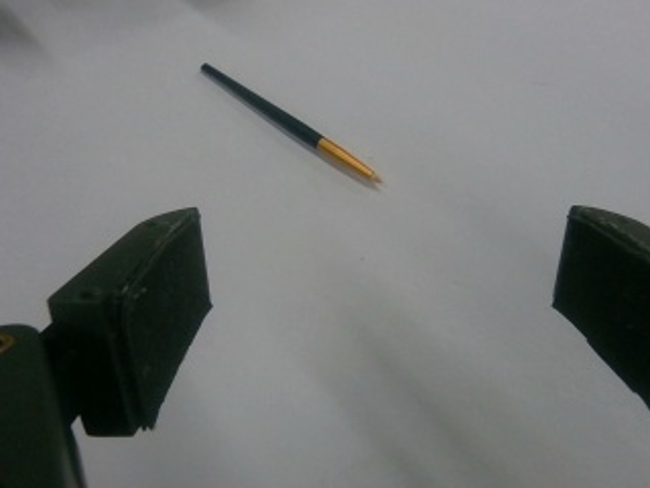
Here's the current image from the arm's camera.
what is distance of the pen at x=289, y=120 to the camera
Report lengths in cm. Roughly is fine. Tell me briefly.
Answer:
The distance from the camera to the pen at x=289, y=120 is 24 cm.
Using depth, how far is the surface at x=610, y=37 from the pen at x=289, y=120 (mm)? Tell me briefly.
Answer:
The distance separating the surface at x=610, y=37 and the pen at x=289, y=120 is roughly 211 mm.
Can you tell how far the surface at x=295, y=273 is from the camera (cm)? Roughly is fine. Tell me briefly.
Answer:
Looking through the camera, the surface at x=295, y=273 is about 19 cm away.
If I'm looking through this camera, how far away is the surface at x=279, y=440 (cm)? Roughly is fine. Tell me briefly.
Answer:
Relative to the camera, the surface at x=279, y=440 sits at a depth of 15 cm.
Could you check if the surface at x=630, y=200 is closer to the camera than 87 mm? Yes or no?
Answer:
no
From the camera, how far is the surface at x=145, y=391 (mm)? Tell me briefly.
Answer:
Seen from the camera, the surface at x=145, y=391 lies at a depth of 75 mm.
